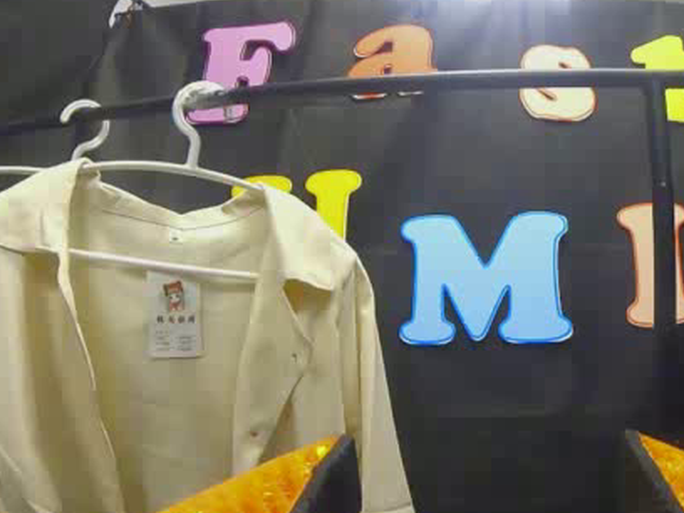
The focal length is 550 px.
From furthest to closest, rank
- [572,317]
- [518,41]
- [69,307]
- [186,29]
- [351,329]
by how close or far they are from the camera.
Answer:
[186,29] → [518,41] → [572,317] → [351,329] → [69,307]

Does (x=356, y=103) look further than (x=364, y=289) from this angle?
Yes

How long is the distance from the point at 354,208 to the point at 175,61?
2.309 feet

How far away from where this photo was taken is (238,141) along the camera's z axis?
46.75 inches

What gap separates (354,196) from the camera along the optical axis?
1098 millimetres

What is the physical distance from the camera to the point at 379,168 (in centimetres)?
110.5

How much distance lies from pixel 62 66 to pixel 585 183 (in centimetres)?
135.4

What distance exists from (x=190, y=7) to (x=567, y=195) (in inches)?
46.73

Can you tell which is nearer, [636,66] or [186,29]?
[636,66]

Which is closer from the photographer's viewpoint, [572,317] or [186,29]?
[572,317]

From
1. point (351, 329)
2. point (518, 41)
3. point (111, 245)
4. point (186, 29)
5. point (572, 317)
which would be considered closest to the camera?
point (111, 245)

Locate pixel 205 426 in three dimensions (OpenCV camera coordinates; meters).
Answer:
(-0.137, 0.179, 0.477)

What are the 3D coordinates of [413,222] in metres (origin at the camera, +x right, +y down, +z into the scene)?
(0.140, -0.077, 1.059)

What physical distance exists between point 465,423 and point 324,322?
1.871ft

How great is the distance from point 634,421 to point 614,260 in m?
0.370

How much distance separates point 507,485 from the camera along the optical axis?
2.934 feet

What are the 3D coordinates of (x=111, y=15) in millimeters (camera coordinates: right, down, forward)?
(-758, -774, 1382)

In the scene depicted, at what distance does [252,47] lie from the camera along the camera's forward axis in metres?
1.270

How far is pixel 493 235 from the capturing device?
101.9cm

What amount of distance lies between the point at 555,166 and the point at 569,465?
68.8 cm

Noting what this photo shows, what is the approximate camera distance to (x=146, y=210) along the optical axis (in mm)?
471

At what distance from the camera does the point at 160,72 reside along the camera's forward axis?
1.295 meters

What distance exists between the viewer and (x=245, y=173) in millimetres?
1156
